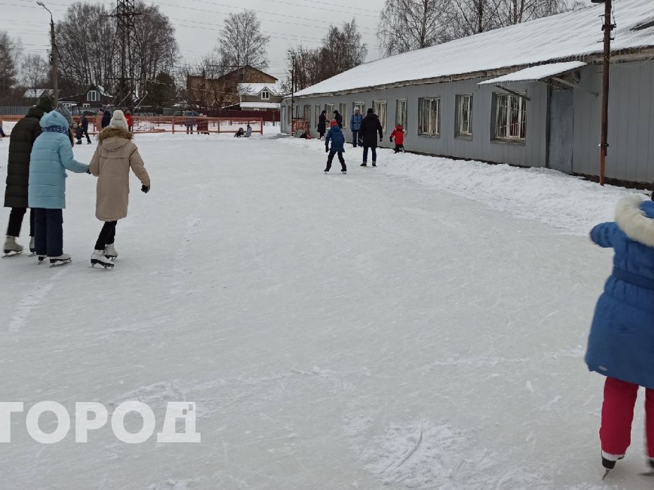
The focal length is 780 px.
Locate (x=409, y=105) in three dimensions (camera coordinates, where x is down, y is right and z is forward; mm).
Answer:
(-4923, 2906, 27476)

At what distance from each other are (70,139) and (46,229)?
4.51ft

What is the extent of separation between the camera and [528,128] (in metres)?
18.8

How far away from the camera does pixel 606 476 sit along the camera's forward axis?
341cm

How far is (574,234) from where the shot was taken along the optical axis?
1002cm

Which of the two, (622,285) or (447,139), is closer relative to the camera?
(622,285)

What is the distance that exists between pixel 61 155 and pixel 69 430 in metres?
4.55

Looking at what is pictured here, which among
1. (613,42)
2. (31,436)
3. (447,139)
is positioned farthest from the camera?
(447,139)

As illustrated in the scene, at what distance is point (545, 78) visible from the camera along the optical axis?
15.7 meters

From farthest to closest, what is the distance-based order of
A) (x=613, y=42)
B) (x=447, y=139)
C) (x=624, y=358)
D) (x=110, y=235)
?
(x=447, y=139) → (x=613, y=42) → (x=110, y=235) → (x=624, y=358)

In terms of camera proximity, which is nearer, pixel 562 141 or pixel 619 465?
pixel 619 465

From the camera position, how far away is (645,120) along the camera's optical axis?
14.1 meters

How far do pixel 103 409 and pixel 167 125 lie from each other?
48155mm

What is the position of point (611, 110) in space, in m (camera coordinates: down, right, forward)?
(-2.66, 5.60, 15.23)

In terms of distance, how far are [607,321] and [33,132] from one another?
6.76 m

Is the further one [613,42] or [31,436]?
[613,42]

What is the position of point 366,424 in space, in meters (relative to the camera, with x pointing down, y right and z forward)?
(0.92, 0.20, 3.98)

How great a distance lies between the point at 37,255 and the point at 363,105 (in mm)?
26145

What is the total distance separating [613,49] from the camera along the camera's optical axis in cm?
1445

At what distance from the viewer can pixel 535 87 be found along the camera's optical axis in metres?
18.4

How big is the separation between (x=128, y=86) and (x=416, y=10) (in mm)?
23341

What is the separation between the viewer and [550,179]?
599 inches

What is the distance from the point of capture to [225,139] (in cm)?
4093
